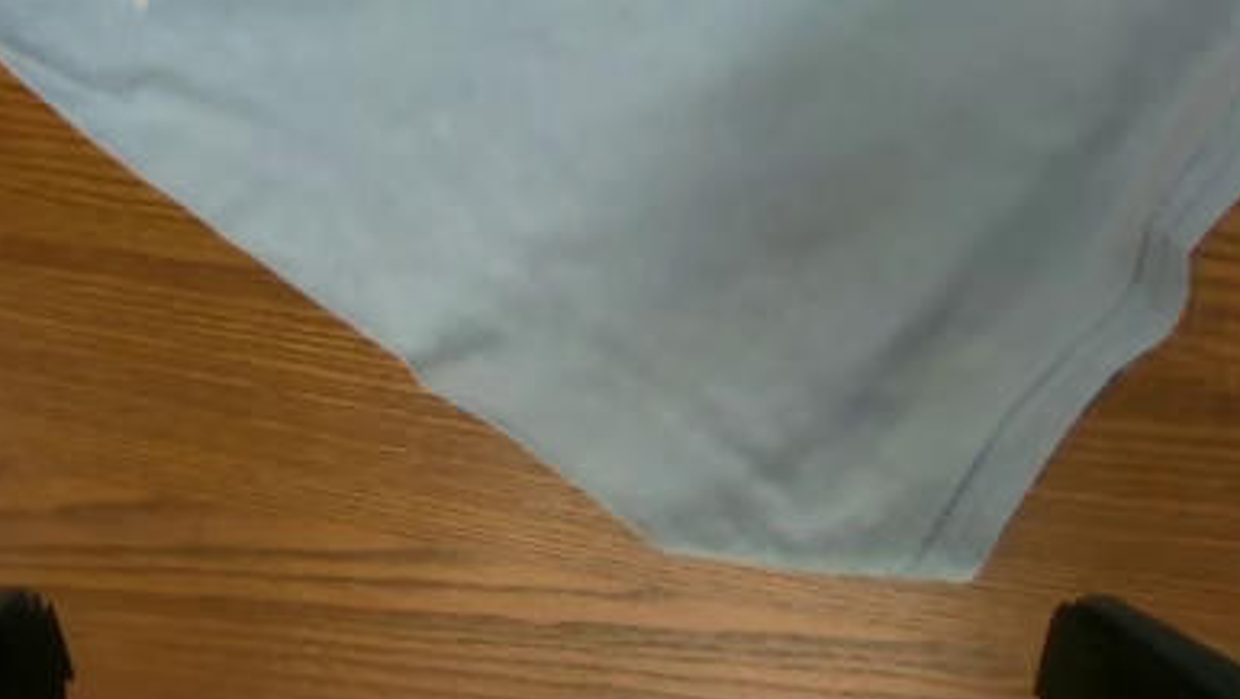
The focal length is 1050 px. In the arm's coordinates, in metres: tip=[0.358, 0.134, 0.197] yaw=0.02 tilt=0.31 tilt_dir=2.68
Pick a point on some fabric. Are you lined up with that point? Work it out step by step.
Fabric: pixel (729, 40)
Spot straight below the gripper: (760, 188)
Error right in the image ~ -0.010 m
Error up in the image ~ 0.039 m
Image right, in the arm's axes = (cos(yaw), sin(yaw)) = (cos(0.02), sin(0.02)) = (1.000, 0.020)
Image up, in the arm's axes = (-sin(yaw), cos(yaw)) = (-0.020, 1.000)
Move = error right * image right + error up * image up = -0.010 * (1.000, 0.020) + 0.039 * (-0.020, 1.000) = (-0.011, 0.039) m
Goal = tip + move = (0.358, 0.134) + (-0.011, 0.039) = (0.347, 0.173) m
Length of the move = sqrt((-0.011)**2 + 0.039**2) = 0.041 m
Lined up (within 0.02 m)? 0.041 >= 0.02, so no
